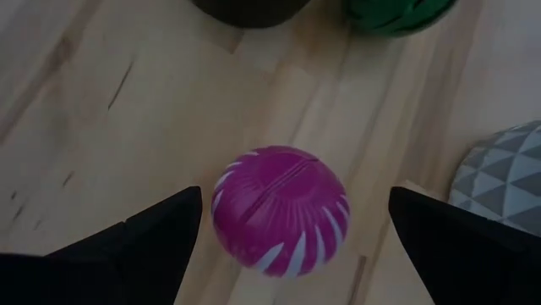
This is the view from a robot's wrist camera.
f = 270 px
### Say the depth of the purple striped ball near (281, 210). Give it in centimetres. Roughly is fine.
approximately 9 cm

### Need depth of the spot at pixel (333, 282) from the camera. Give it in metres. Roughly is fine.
approximately 0.14 m

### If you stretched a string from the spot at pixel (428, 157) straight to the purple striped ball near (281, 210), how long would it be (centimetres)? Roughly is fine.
approximately 12 cm

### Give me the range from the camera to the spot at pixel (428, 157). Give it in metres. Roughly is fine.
approximately 0.17 m

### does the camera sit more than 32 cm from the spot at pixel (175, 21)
no

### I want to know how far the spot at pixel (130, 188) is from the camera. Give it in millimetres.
approximately 121 mm

